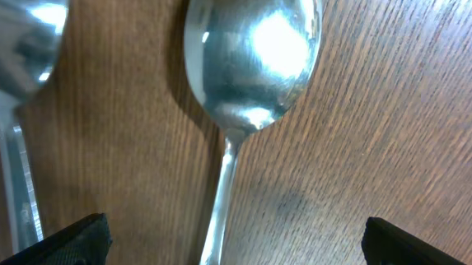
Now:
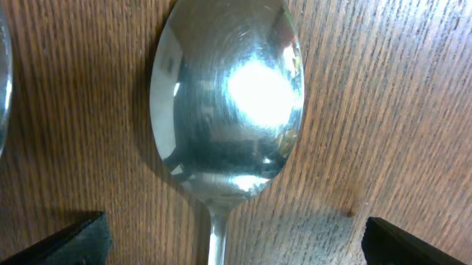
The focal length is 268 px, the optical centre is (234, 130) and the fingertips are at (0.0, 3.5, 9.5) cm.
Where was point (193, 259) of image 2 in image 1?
[202, 189]
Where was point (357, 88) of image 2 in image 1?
[368, 43]
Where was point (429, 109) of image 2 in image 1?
[430, 70]
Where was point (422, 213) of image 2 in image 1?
[410, 169]
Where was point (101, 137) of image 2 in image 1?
[135, 66]
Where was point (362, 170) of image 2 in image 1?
[363, 122]
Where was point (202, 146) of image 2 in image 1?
[224, 83]
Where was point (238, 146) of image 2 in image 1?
[253, 89]
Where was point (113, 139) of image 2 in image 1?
[145, 69]
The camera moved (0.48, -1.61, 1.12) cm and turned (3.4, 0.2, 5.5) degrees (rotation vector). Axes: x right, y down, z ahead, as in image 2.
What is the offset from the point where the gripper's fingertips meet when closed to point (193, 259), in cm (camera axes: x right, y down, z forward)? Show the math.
Match in image 1: (202, 189)
Lens distortion: small
Without the rotation = (202, 189) rotated by (-3.4, -0.2, -5.5) degrees = (207, 209)
Parallax in y = 209 − 259 = -50 px
Pixels from centre = 209 − 130 = 79 px
Depth = (focal length × move down − pixels from centre × move ahead) ÷ parallax = (268 × (-1.61) − 79 × 1.12) ÷ (-50) = (-431.48 − 88.48) ÷ (-50) = -519.96 ÷ (-50) = 10.4 cm
Right of the camera = (x − centre x) × depth ÷ focal length = (193 − 234) × 10.4 ÷ 268 = -1.6 cm
Down from the camera = (y − centre y) × depth ÷ focal length = (259 − 130) × 10.4 ÷ 268 = 5.0 cm
From the fingertips = (right, down, depth) − fingertips = (-1.6, 5.0, 10.4) − (0.0, 3.5, 9.5) = (-1.6, 1.5, 0.9) cm
Would closing now pinch that exact spot? no
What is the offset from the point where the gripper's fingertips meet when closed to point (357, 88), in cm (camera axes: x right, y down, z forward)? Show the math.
Match in image 1: (368, 43)
Lens distortion: small
Without the rotation = (368, 43) rotated by (-3.4, -0.2, -5.5) degrees = (356, 48)
Parallax in y = 48 − 88 = -40 px
Pixels from centre = 48 − 130 = -82 px
Depth = (focal length × move down − pixels from centre × move ahead) ÷ parallax = (268 × (-1.61) − (-82) × 1.12) ÷ (-40) = (-431.48 − (-91.84)) ÷ (-40) = -339.64 ÷ (-40) = 8.5 cm
Right of the camera = (x − centre x) × depth ÷ focal length = (357 − 234) × 8.5 ÷ 268 = 3.9 cm
Down from the camera = (y − centre y) × depth ÷ focal length = (88 − 130) × 8.5 ÷ 268 = -1.3 cm
From the fingertips = (right, down, depth) − fingertips = (3.9, -1.3, 8.5) − (0.0, 3.5, 9.5) = (3.9, -4.8, -1.0) cm
Would closing now pinch that exact spot? no
